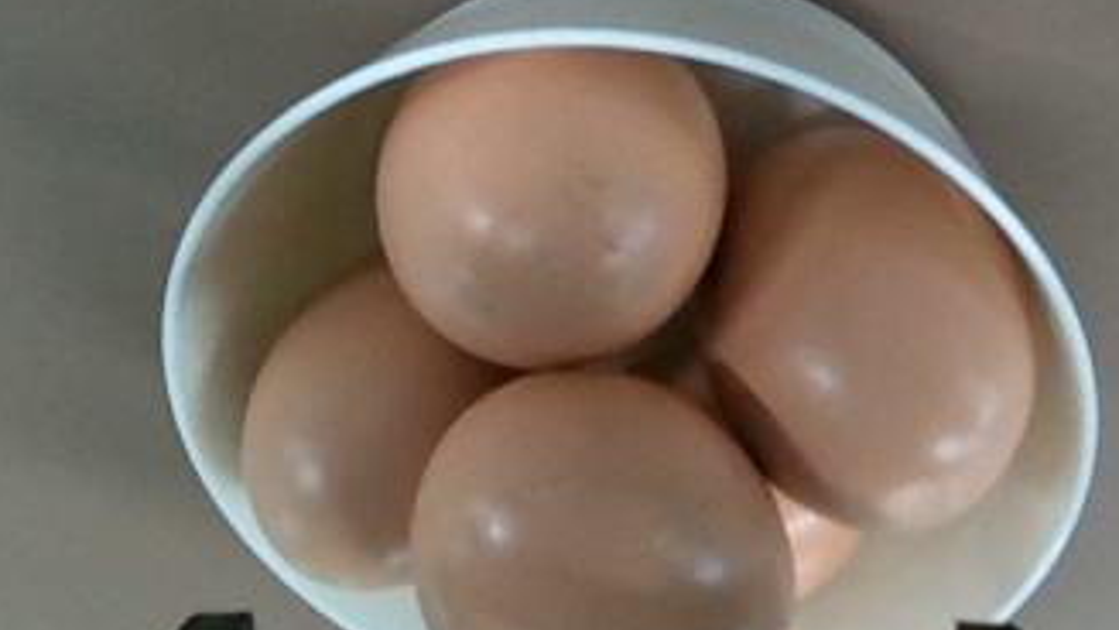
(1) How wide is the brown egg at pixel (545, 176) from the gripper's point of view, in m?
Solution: 0.040 m
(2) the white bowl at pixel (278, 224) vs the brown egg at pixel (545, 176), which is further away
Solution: The white bowl
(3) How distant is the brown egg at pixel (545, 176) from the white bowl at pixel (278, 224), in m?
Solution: 0.050 m
